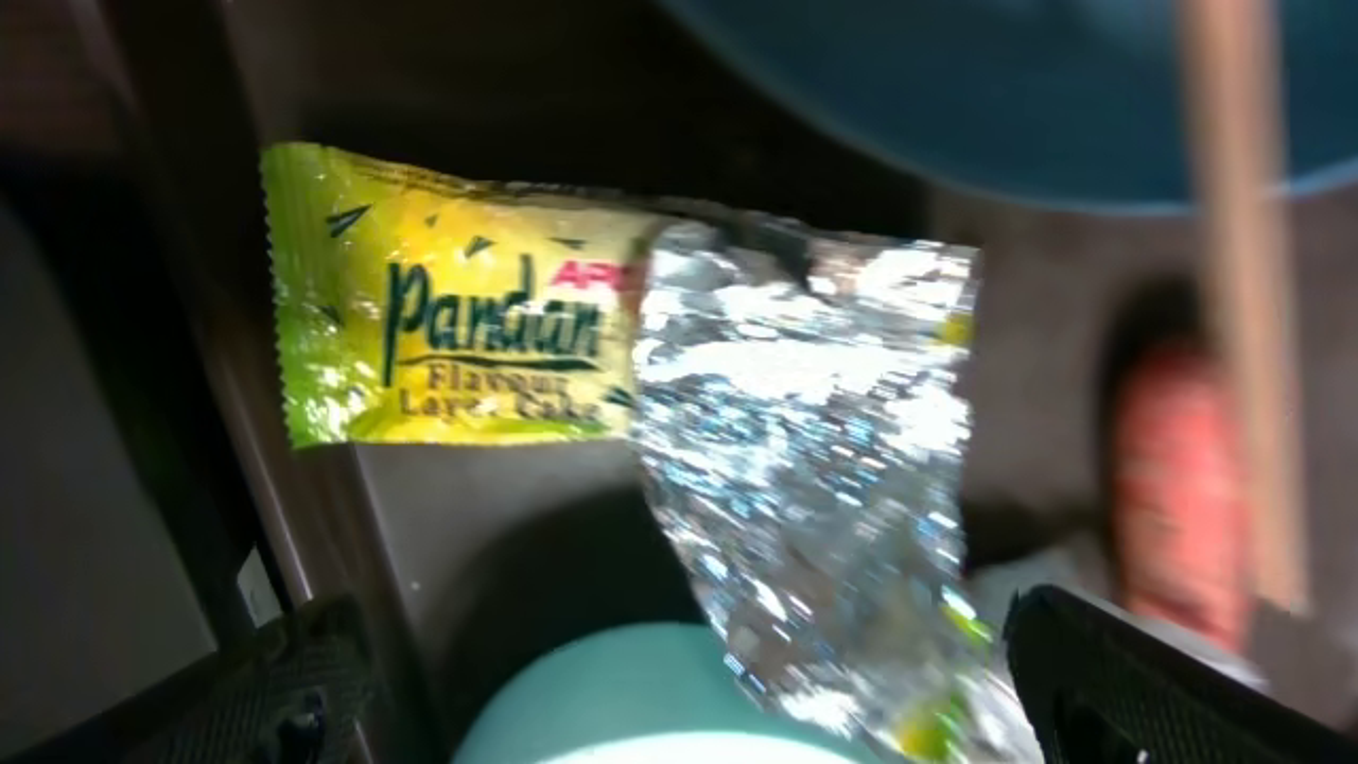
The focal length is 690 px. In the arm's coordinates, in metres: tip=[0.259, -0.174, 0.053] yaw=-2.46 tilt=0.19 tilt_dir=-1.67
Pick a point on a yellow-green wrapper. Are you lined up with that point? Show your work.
Yellow-green wrapper: pixel (459, 319)
Where the gripper would land: (644, 452)
Offset right in the picture: about -0.035 m
Offset up in the picture: about 0.033 m
Picture right, in the arm's axes = (cos(yaw), sin(yaw)) = (cos(-2.46), sin(-2.46)) = (-0.777, -0.630)
Picture up, in the arm's axes = (-sin(yaw), cos(yaw)) = (0.630, -0.777)
Move = offset right * picture right + offset up * picture up = -0.035 * (-0.777, -0.630) + 0.033 * (0.630, -0.777) = (0.048, -0.004) m
Goal = tip + move = (0.259, -0.174) + (0.048, -0.004) = (0.307, -0.178) m
Length of the move = sqrt(0.048^2 + (-0.004)^2) = 0.048 m
Lined up (within 0.02 m)? 0.048 >= 0.02, so no
